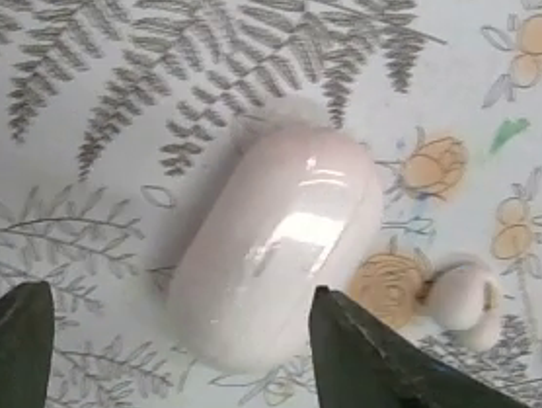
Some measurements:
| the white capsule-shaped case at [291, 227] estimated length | 65 millimeters |
